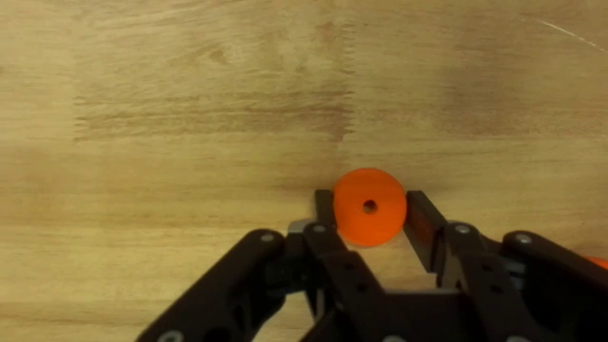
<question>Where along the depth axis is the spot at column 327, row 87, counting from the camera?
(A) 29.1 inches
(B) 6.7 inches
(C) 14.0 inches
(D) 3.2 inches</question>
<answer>B</answer>
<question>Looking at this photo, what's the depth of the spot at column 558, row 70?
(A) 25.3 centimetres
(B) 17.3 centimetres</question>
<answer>B</answer>
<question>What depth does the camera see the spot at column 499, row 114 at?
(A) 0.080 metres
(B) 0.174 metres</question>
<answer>B</answer>
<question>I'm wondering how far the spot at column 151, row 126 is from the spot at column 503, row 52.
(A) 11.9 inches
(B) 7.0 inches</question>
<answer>B</answer>
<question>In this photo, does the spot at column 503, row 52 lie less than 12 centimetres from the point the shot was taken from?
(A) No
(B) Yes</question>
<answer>A</answer>
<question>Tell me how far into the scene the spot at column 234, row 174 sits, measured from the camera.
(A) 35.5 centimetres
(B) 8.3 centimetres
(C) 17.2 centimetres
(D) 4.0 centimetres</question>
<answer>C</answer>
